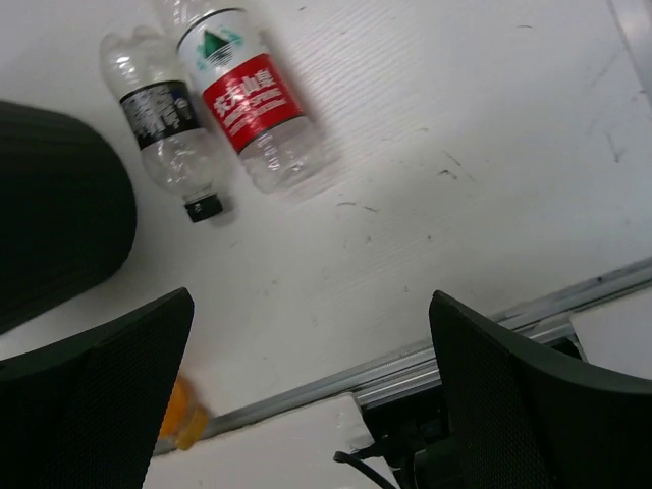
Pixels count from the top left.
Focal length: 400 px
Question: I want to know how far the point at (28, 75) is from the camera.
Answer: 15.0 inches

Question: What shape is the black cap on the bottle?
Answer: It is a short cylinder.

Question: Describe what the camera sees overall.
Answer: Two clear plastic bottles lie side by side on a pale, scuffed surface, one with a red and white label and the other with a dark label. Dark gripper fingers reach in from the lower corners, and a large dark rounded object sits at the left edge. A metal strip runs along the lower edge of the surface, with a blurry orange object near it at the lower left.

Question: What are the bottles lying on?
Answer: A scuffed white surface

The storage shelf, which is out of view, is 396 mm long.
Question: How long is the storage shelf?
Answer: The storage shelf is 396 mm long.

